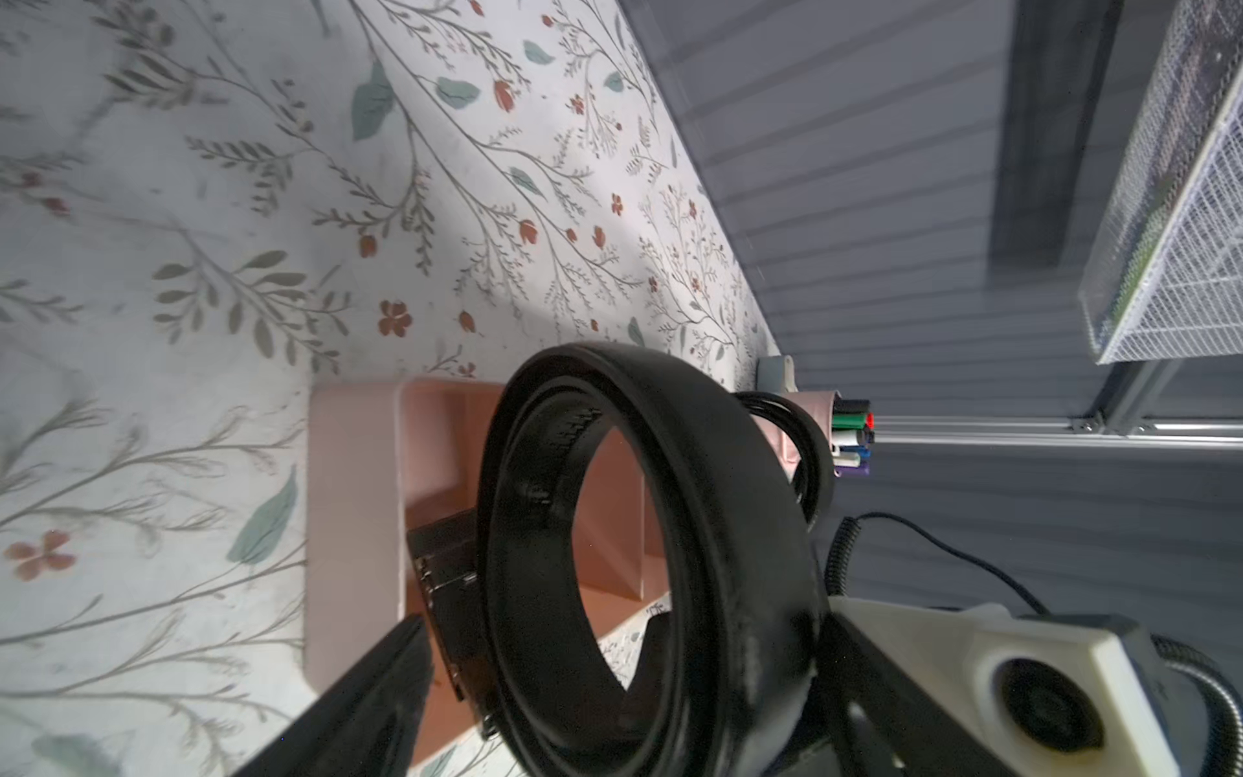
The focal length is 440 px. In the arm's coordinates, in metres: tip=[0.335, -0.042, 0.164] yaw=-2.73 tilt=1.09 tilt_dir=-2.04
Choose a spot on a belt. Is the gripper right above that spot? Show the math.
Belt: at (740, 539)
Going straight down, the gripper lands at: (396, 571)
Offset right in the picture ≈ 0.004 m
Offset up in the picture ≈ 0.021 m
Picture right, in the arm's axes = (cos(yaw), sin(yaw)) = (cos(-2.73), sin(-2.73)) = (-0.916, -0.400)
Picture up, in the arm's axes = (-sin(yaw), cos(yaw)) = (0.400, -0.916)
Move = offset right · picture right + offset up · picture up = 0.004 · (-0.916, -0.400) + 0.021 · (0.400, -0.916) = (0.005, -0.021) m
Goal = tip + move = (0.335, -0.042) + (0.005, -0.021) = (0.340, -0.063) m
Length of the move = √(0.005² + (-0.021)²) = 0.022 m
Lined up (within 0.02 m)? 0.022 ≥ 0.02, so no
